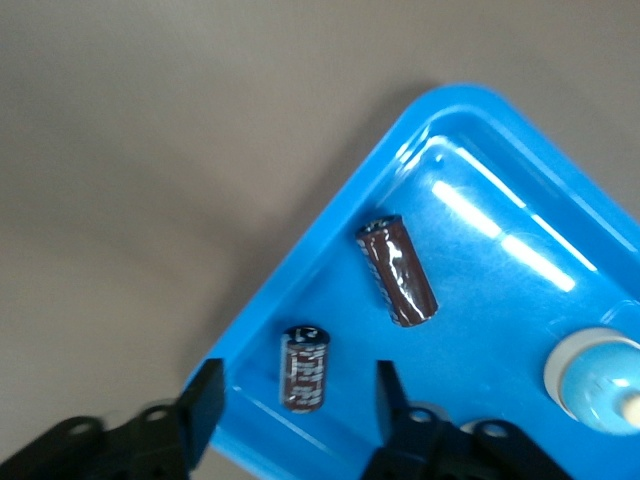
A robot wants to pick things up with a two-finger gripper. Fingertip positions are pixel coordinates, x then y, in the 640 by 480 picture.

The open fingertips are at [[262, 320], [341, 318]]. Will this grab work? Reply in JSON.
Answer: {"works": false, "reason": "slips"}

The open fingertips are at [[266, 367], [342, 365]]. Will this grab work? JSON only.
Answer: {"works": true}

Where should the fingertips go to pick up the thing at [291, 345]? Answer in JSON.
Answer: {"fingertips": [[266, 358], [344, 364]]}

